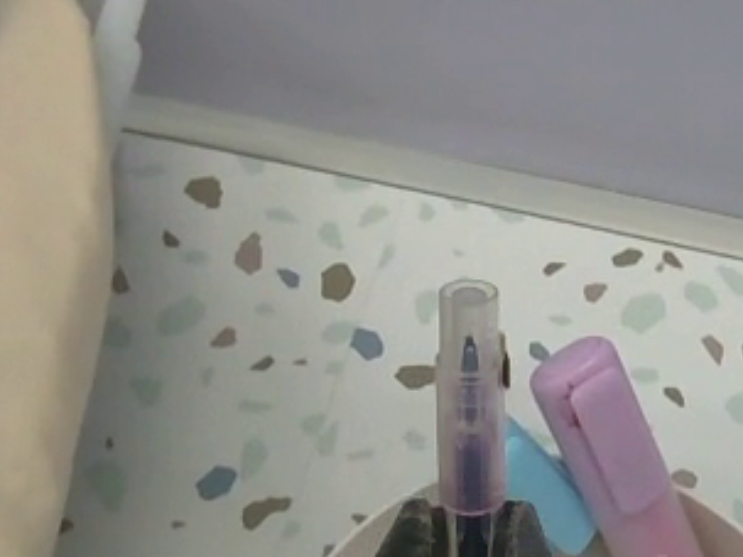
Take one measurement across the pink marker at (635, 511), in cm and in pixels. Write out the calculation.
True size ≈ 2.2 cm
Edges: (600, 528), (675, 494)
Apparent size = √((675 - 600)² + (528 - 494)²) = 82 px
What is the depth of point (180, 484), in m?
0.365
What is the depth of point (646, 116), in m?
0.406
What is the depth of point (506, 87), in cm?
41.0
